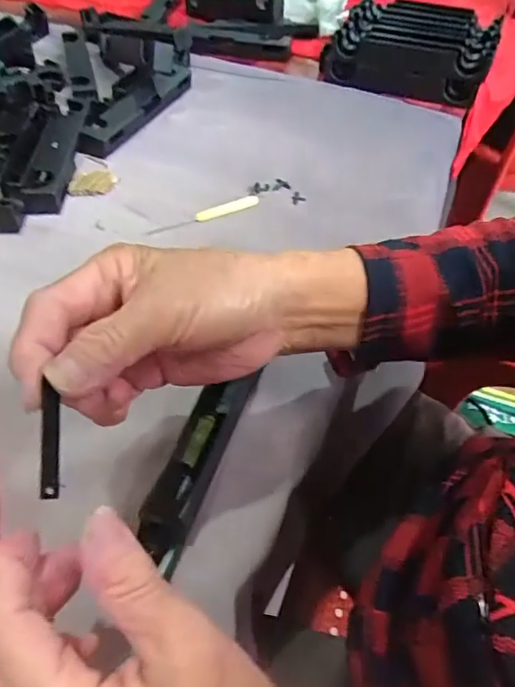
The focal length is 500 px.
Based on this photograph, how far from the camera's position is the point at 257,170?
0.561m

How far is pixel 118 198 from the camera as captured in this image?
489 mm

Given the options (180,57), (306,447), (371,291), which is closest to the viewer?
(371,291)

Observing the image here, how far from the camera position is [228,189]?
51.3 centimetres

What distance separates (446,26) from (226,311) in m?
0.648

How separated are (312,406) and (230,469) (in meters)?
0.069

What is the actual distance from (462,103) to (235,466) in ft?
1.870

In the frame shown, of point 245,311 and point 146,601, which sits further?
point 245,311

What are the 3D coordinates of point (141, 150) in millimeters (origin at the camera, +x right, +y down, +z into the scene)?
(-123, -205, 531)

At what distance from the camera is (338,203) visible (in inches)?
20.20

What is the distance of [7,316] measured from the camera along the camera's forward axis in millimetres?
387

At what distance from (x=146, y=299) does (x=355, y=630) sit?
27.3 cm

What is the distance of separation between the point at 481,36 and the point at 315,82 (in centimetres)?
22.5

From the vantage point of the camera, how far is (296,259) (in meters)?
0.245

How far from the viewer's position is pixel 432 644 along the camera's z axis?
0.262m

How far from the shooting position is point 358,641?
331 millimetres

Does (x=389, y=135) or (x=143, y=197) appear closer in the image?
(x=143, y=197)

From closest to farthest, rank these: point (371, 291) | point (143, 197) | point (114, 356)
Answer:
point (114, 356) → point (371, 291) → point (143, 197)

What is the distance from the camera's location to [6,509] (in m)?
0.291

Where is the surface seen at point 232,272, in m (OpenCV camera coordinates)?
(-0.011, -0.032, 0.221)

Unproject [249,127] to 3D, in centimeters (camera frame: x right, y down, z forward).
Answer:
(-0.9, -26.0, 60.2)

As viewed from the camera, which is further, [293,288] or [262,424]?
[262,424]

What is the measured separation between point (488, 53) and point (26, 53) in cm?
56.4
